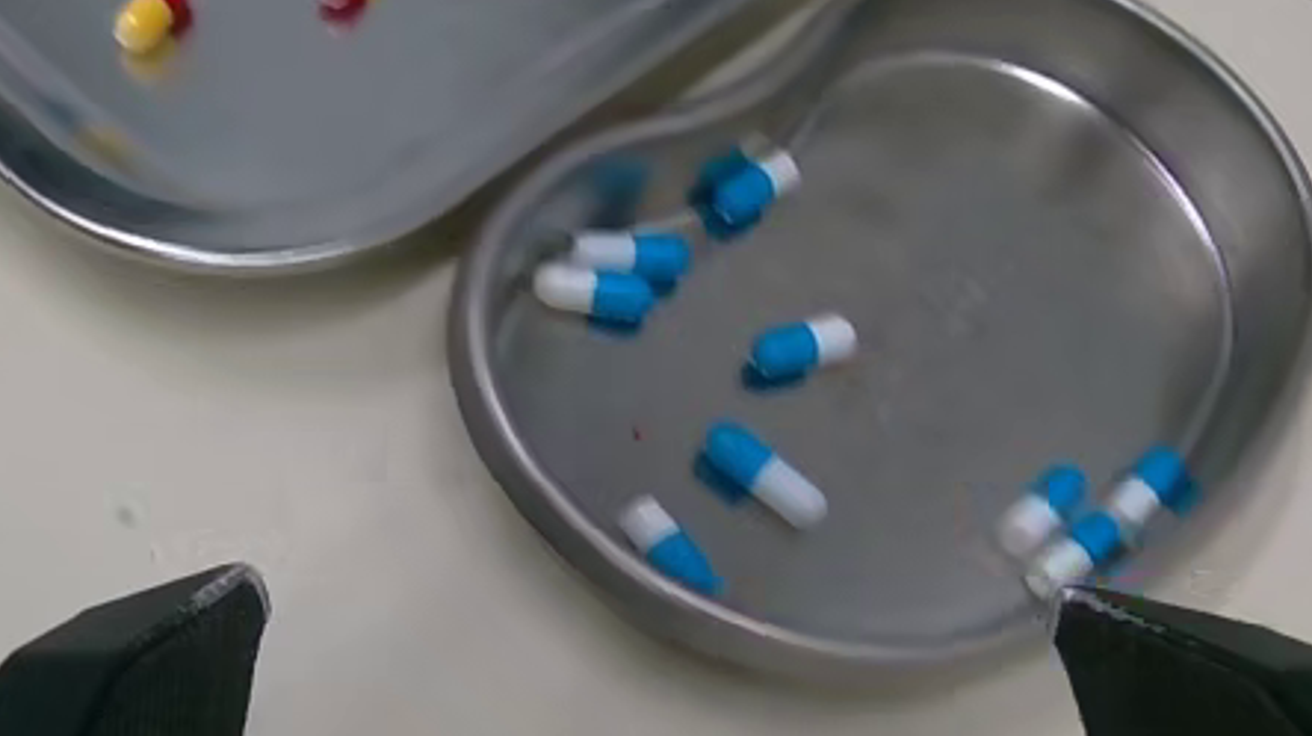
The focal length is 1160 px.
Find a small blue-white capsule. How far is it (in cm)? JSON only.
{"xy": [737, 453], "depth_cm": 19.6}
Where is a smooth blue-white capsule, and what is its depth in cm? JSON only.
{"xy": [808, 344], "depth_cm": 21.0}
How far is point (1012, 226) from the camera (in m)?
0.236
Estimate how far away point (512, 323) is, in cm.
20.0
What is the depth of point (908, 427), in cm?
21.2
